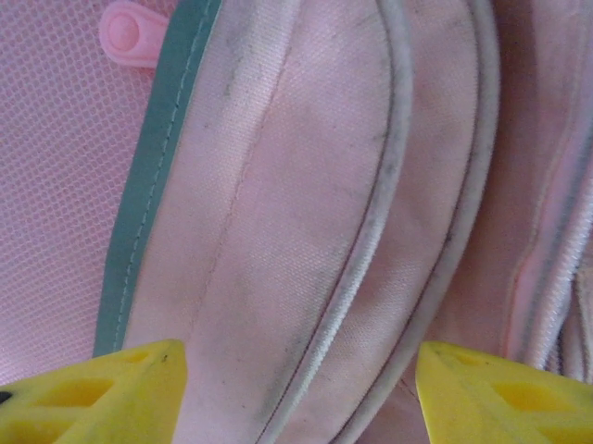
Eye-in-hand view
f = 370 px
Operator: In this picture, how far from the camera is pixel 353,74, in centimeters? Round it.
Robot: That's 8 cm.
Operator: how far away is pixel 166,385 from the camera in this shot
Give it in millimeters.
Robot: 82 mm from the camera.
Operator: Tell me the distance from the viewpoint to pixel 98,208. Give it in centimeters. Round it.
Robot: Depth: 11 cm.
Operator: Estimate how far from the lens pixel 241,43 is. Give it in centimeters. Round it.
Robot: Roughly 8 cm from the viewpoint.
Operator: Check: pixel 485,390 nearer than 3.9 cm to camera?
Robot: No
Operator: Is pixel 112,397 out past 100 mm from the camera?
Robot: No
